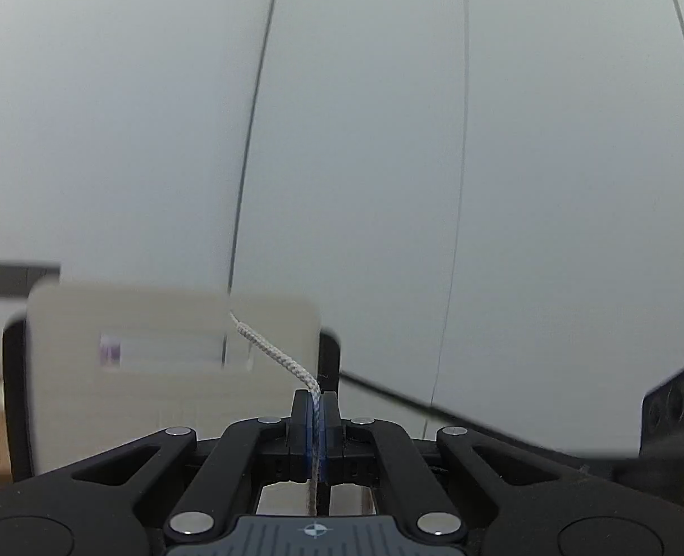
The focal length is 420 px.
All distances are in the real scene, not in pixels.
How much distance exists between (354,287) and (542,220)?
1.197 feet

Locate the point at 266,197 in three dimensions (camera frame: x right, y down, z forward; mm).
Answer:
(-187, -201, 1027)

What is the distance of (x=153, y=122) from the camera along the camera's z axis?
3.149ft

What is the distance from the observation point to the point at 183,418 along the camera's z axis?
348 millimetres

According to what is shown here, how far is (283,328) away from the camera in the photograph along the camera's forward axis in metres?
0.404

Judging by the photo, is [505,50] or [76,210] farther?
[76,210]

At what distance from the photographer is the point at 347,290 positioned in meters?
0.766

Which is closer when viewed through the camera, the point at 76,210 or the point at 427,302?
the point at 427,302

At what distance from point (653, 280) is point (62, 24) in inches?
50.74

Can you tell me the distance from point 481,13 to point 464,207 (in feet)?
1.059

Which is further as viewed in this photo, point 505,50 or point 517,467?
point 505,50

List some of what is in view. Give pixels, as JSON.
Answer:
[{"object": "grey braided shoelace", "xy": [272, 355]}]

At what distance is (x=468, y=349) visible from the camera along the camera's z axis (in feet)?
1.831

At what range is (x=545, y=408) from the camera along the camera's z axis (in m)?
0.459

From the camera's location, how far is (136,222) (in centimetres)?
96.4

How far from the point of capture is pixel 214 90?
105.2 cm

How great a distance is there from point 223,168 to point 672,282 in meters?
1.061

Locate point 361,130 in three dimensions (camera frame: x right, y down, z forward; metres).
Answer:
(0.039, -0.277, 0.759)
